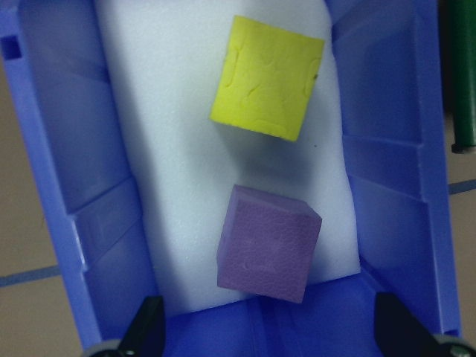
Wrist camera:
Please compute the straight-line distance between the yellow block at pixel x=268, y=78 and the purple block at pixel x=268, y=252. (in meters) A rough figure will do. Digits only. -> 0.11
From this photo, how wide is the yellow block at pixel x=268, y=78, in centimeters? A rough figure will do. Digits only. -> 6
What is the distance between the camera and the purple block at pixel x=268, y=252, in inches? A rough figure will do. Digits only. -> 9
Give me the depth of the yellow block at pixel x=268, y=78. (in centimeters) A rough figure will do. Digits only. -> 21
